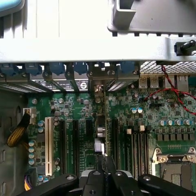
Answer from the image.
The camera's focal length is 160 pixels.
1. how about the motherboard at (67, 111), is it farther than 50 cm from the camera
No.
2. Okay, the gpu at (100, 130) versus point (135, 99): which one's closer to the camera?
gpu at (100, 130)
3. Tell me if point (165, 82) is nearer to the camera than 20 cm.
No.
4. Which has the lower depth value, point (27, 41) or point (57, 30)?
point (27, 41)
